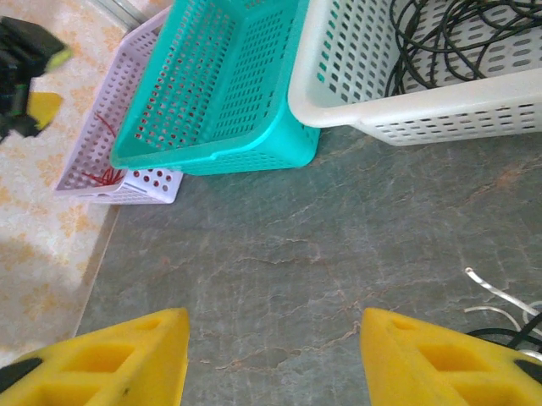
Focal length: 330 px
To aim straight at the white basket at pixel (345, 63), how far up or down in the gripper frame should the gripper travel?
Jog 2.2 inches up.

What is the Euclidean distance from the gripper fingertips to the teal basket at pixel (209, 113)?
16.8 inches, roughly.

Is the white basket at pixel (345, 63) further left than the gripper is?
nope

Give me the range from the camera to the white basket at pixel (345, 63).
About 10.6 inches from the camera.

